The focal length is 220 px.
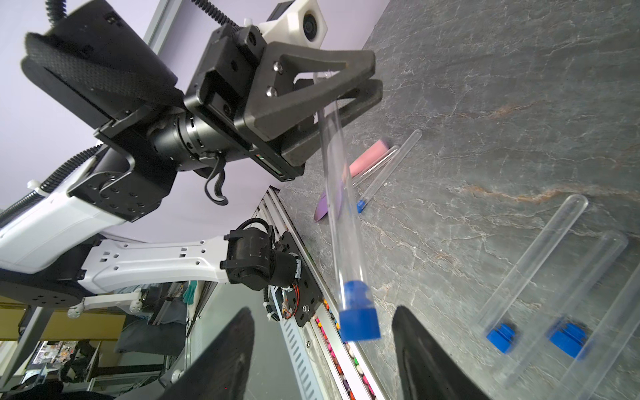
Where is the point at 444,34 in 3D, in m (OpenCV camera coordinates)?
(0.216, -0.264, 0.395)

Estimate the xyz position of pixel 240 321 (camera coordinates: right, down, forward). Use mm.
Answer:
(-30, 44, 84)

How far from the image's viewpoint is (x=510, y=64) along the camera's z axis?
0.962 feet

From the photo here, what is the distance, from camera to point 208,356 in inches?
2.69

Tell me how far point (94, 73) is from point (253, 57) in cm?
9.0

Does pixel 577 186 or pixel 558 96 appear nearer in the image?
pixel 577 186

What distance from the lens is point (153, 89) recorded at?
0.153 meters

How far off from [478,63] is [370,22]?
39.4 cm

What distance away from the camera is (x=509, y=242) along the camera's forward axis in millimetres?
231

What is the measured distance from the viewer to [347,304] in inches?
3.42

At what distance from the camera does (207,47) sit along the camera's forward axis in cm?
13.5

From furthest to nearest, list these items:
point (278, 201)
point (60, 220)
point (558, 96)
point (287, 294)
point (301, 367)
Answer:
point (278, 201)
point (287, 294)
point (301, 367)
point (558, 96)
point (60, 220)

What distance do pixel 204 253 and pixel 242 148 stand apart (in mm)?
273

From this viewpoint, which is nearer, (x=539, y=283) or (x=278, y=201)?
(x=539, y=283)

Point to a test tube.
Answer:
[340, 207]

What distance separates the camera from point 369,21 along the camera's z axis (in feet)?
1.990

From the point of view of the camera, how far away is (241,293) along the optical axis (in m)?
0.604

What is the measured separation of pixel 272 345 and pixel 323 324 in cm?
14.4
